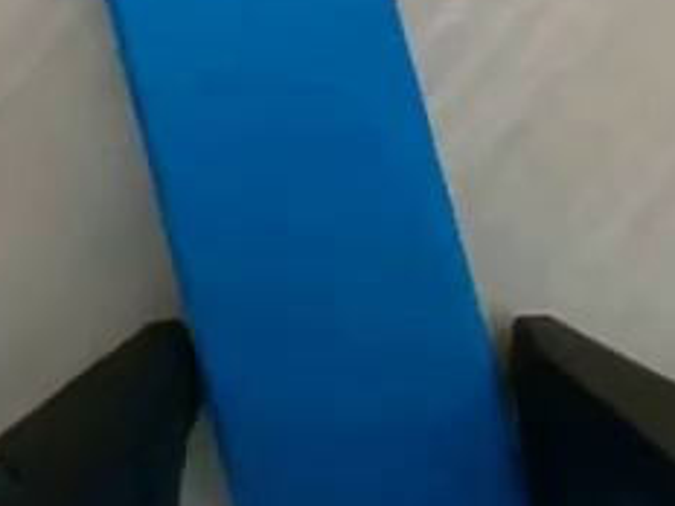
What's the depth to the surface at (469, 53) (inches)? Roughly 3.4 inches.
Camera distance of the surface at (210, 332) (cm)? It's roughly 7.3 centimeters from the lens.
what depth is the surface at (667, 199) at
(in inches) Its depth is about 3.3 inches.
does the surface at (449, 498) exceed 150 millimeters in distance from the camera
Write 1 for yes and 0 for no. 0
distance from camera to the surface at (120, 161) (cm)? The camera is 8.4 centimeters from the surface at (120, 161).
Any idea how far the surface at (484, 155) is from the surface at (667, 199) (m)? I'd say 0.016 meters.
